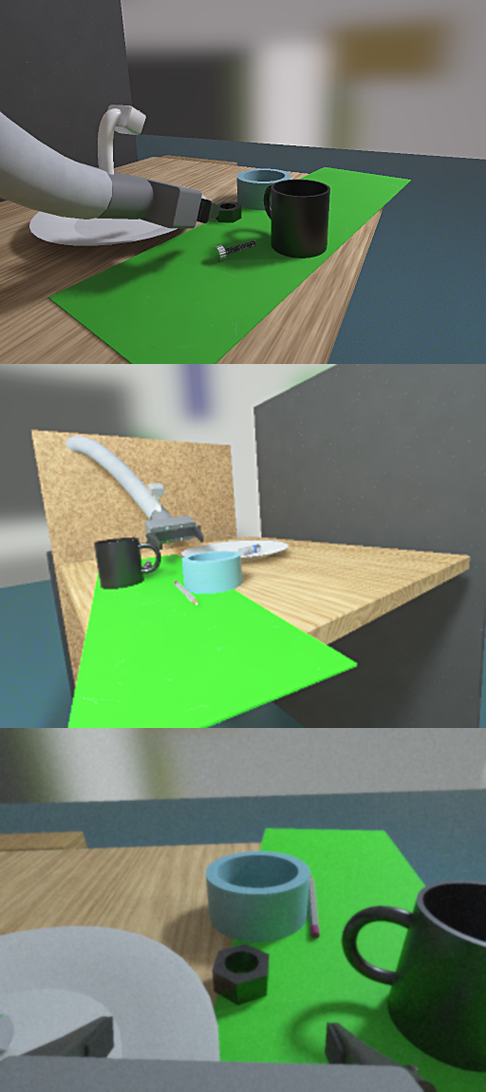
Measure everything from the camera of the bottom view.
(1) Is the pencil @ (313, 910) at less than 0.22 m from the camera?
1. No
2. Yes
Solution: 1
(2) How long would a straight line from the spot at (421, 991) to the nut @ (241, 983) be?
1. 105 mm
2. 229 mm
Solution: 1
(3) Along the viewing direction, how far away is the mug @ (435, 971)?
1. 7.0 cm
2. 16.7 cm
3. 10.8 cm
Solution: 2
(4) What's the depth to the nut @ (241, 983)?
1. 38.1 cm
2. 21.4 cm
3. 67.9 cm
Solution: 2
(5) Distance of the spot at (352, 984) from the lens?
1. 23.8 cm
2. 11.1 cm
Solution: 1
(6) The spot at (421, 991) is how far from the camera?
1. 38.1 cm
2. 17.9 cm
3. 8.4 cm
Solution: 2
